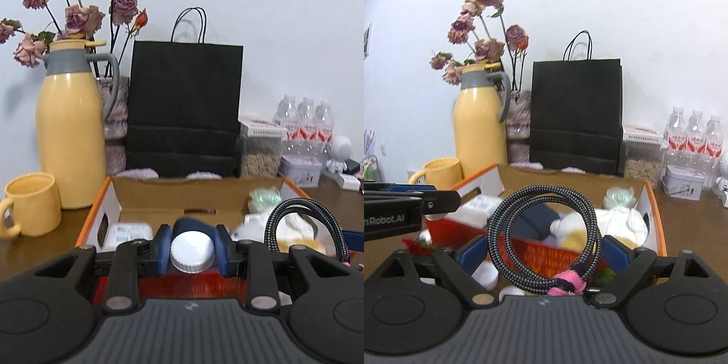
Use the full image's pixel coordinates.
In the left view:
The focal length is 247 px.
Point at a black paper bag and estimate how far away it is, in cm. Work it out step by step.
Position in the image: (185, 106)
Opposite edges: (127, 108), (238, 110)
Apparent span = sqrt((238 - 127)**2 + (110 - 108)**2) = 111 px
True span ~ 25.3 cm
Distance = focal length * true span / apparent span = 247 * 25.3 / 111 = 56.3 cm
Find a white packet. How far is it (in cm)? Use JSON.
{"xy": [129, 231], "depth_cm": 31.2}
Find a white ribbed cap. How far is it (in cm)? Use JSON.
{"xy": [192, 253], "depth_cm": 12.4}
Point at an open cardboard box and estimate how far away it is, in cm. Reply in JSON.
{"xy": [138, 194], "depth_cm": 42.8}
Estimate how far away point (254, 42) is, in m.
0.587
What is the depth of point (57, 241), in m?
0.335
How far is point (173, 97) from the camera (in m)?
0.535
